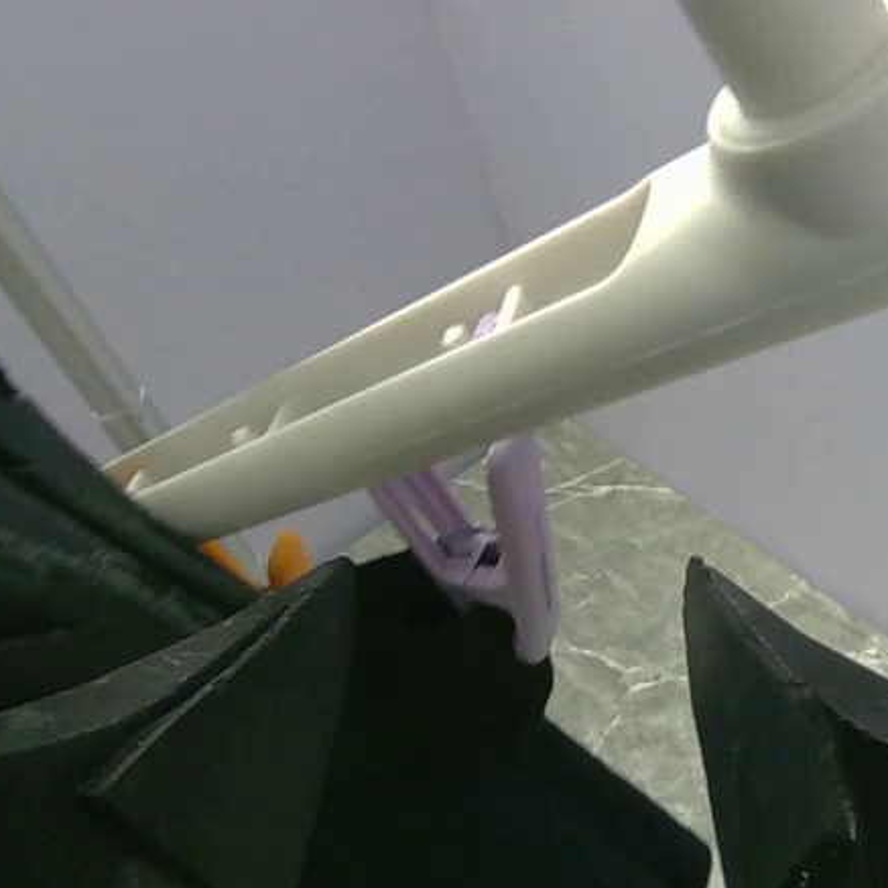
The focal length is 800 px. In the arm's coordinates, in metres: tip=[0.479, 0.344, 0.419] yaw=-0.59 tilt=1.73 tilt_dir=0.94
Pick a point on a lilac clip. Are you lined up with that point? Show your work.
Lilac clip: at (498, 567)
Going straight down, the gripper lands at: (515, 582)
Gap right in the image ≈ -0.001 m
Gap up in the image ≈ 0.000 m
Image right, in the arm's axes = (cos(yaw), sin(yaw)) = (cos(-0.59), sin(-0.59)) = (0.831, -0.556)
Image up, in the arm's axes = (-sin(yaw), cos(yaw)) = (0.556, 0.831)
Move = gap right × image right + gap up × image up = -0.001 × (0.831, -0.556) + 0.000 × (0.556, 0.831) = (-0.001, 0.001) m
Goal = tip + move = (0.479, 0.344) + (-0.001, 0.001) = (0.478, 0.345) m
Distance to move = √((-0.001)² + 0.001²) = 0.001 m
Lined up (within 0.02 m)? 0.001 < 0.02, so yes
